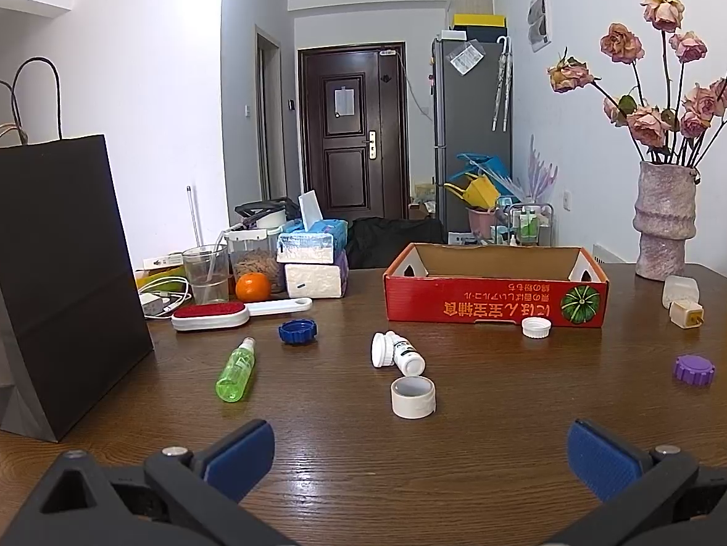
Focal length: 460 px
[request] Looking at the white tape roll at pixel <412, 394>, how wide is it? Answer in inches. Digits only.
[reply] 1.7
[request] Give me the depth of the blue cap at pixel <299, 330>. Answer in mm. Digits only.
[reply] 629
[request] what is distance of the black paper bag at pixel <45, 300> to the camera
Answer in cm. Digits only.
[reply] 38.8
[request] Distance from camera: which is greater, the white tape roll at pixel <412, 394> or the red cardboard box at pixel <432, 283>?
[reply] red cardboard box
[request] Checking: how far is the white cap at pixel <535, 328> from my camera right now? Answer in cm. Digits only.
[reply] 63.2
